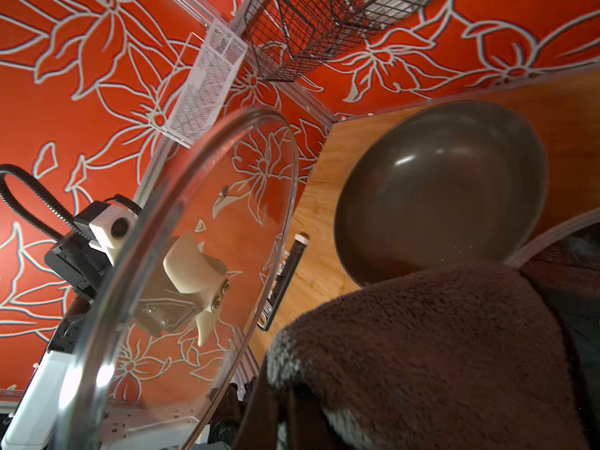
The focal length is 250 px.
The distance between the lens and pixel (x=453, y=72) is 49.5 centimeters.
From pixel (x=556, y=54) to pixel (x=171, y=131) it is 66.1 centimeters.
As for pixel (x=305, y=197) and pixel (x=228, y=81), the farther away is pixel (x=305, y=197).
